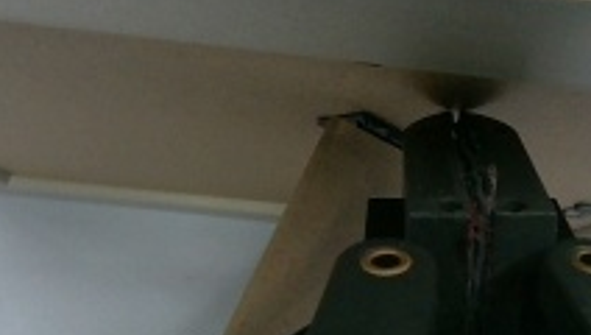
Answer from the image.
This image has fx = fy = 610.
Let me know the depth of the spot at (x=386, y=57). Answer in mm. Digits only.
74
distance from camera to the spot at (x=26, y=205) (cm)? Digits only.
26.0
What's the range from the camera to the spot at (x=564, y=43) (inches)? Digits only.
2.5
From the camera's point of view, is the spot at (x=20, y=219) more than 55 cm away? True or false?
false
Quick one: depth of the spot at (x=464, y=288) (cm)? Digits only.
8.0
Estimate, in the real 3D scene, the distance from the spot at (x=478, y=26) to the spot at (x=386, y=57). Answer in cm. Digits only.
1.4
